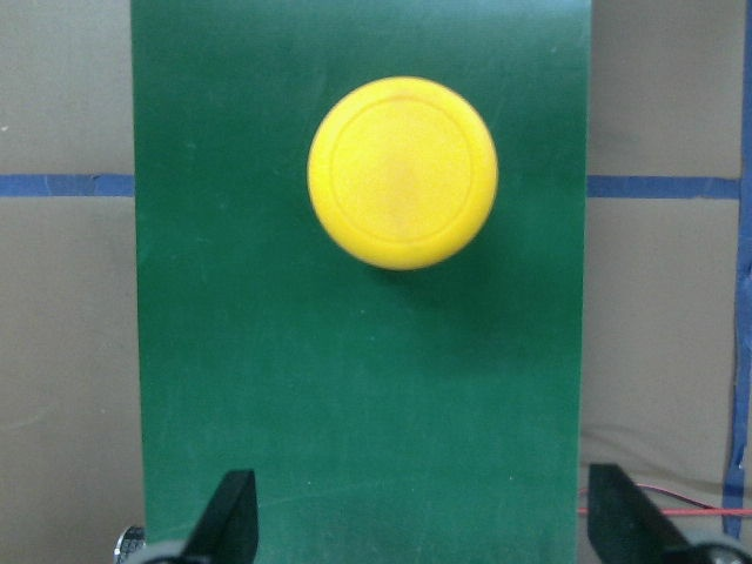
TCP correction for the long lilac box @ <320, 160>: Not visible
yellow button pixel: <402, 173>
